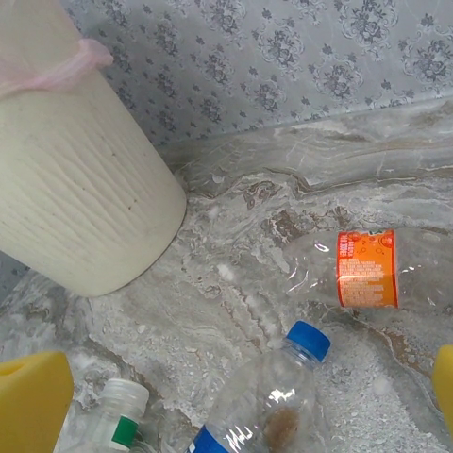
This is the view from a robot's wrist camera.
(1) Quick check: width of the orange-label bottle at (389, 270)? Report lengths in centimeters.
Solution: 4.2 centimeters.
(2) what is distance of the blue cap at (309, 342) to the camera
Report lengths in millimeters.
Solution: 255 millimeters.
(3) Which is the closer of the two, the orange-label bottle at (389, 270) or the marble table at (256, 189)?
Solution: The orange-label bottle.
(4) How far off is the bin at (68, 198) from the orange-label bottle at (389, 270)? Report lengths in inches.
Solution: 12.5 inches.
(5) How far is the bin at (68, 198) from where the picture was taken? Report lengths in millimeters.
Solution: 382 millimeters.
